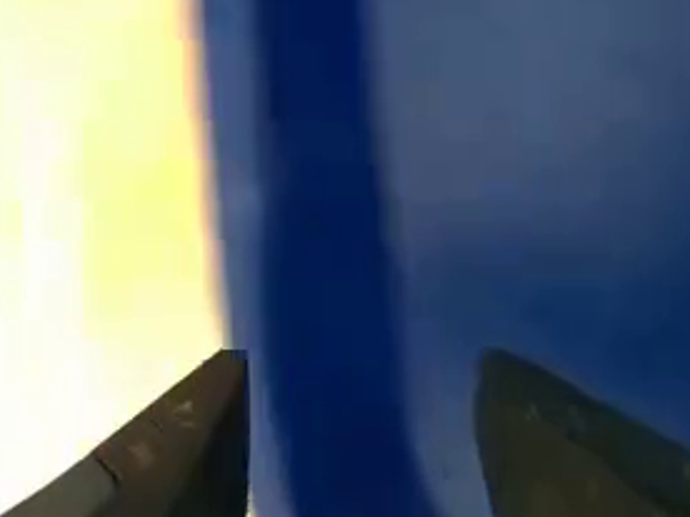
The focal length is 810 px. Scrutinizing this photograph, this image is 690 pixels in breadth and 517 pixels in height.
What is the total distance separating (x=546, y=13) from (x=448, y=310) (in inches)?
1.80

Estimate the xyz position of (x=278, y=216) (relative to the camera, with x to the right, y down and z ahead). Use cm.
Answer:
(-1.1, -0.7, 12.7)

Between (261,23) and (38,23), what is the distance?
0.184 feet

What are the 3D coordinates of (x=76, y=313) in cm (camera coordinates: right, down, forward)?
(-5.4, 1.1, 15.9)

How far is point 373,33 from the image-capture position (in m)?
0.126

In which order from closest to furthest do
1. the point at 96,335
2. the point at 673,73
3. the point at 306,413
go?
the point at 673,73 < the point at 306,413 < the point at 96,335

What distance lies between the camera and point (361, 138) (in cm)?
12.8

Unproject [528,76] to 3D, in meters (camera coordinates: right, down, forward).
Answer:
(0.026, -0.026, 0.117)

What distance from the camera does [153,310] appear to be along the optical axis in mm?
151

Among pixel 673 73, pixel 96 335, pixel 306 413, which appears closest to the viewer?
pixel 673 73

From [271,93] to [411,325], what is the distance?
0.043 m

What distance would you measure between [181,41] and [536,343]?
79 mm

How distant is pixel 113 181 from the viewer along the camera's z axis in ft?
0.494

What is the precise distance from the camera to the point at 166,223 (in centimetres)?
14.7

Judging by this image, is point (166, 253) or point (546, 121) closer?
point (546, 121)

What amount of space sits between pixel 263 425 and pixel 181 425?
0.049 m

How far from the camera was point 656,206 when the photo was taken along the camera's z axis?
0.370 ft

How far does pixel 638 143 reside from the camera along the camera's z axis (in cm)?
11.3

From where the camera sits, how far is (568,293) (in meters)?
0.119

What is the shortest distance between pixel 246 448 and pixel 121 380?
2.69 inches

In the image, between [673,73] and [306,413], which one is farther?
[306,413]

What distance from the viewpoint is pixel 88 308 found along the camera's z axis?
6.19 inches

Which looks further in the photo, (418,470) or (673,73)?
(418,470)
